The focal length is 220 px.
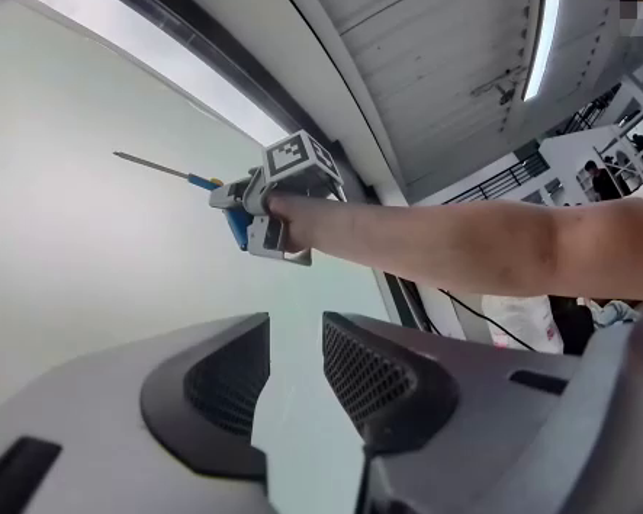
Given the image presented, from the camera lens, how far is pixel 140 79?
255mm

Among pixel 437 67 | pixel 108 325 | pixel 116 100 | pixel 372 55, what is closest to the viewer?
pixel 108 325

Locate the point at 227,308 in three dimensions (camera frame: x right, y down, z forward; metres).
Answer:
(-0.147, 0.086, 0.334)

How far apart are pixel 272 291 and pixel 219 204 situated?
216 millimetres

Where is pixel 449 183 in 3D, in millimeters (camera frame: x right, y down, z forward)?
(2020, -1057, 3091)

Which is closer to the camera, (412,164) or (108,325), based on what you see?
(108,325)

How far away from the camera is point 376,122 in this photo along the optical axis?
4.994 feet

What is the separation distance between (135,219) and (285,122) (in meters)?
1.07

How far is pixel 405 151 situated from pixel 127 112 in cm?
270.8

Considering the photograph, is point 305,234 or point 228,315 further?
point 228,315

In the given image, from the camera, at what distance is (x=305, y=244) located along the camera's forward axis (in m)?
0.27

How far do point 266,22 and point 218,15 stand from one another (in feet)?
0.69

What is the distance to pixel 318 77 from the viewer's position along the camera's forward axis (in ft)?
3.05

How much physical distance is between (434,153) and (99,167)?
3227 mm

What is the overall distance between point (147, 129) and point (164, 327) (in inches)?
12.89

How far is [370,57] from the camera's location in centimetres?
110.8

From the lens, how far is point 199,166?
36.5 cm

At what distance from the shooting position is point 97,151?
0.615ft

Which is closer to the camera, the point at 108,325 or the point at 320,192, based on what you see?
the point at 108,325

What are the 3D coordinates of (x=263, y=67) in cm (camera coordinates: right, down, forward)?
(-26.3, -90.1, 78.0)

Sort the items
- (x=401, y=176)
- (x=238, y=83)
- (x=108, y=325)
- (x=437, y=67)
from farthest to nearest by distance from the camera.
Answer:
(x=401, y=176) > (x=437, y=67) > (x=238, y=83) > (x=108, y=325)

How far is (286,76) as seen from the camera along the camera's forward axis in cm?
87.0

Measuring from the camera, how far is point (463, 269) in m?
0.19
